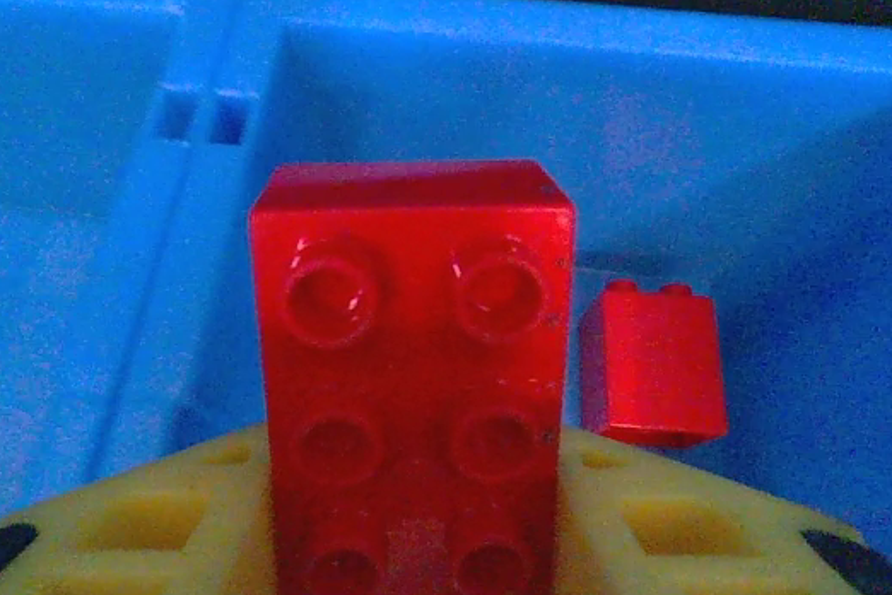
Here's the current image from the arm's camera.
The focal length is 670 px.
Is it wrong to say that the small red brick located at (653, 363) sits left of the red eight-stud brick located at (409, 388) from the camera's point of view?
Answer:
yes
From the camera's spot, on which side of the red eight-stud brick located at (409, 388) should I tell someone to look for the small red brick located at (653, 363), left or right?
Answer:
right
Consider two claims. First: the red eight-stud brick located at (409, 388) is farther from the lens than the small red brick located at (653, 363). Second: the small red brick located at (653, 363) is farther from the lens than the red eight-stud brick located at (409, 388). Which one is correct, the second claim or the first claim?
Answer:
the second claim
